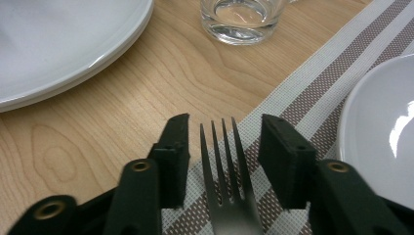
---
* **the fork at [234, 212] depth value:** 0.09 m
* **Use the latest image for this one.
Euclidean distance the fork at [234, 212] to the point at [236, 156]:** 0.04 m
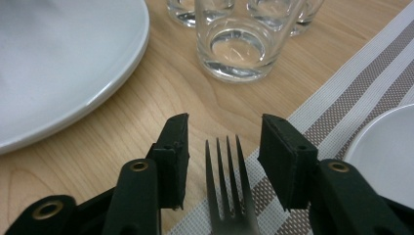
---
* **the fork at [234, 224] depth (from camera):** 0.11 m
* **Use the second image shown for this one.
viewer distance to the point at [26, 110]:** 0.13 m
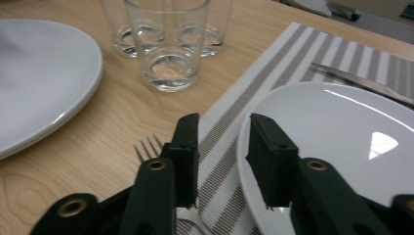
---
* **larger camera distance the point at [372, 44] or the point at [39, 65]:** The point at [372, 44]
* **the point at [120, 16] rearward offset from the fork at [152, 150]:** 0.04 m
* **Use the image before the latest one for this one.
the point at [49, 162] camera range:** 0.12 m
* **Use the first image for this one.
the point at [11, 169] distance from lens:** 0.11 m
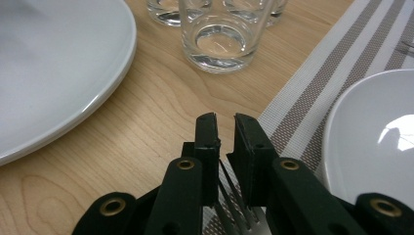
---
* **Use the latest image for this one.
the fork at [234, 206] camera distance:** 0.10 m
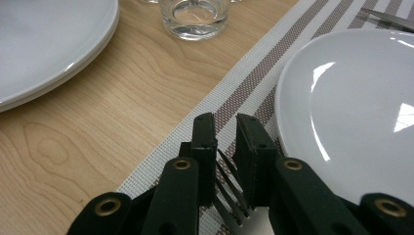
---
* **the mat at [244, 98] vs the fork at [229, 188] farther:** The mat
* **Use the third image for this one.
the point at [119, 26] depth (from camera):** 0.23 m
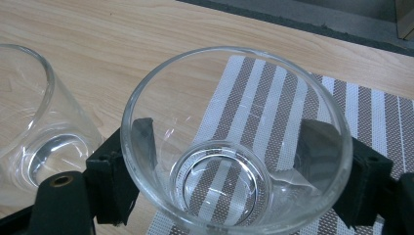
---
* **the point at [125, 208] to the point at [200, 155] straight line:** 0.08 m
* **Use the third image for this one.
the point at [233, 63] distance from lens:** 0.26 m
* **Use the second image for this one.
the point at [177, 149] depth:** 0.07 m
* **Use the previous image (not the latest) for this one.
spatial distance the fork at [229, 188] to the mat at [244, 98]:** 0.07 m
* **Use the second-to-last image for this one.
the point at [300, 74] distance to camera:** 0.16 m
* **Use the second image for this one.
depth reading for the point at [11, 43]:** 0.16 m
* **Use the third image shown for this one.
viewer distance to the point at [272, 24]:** 0.34 m
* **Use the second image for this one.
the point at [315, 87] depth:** 0.16 m
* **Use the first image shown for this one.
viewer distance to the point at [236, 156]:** 0.12 m
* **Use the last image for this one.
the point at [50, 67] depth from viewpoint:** 0.10 m
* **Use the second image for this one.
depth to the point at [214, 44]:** 0.15 m
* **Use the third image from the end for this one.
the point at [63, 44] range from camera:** 0.17 m
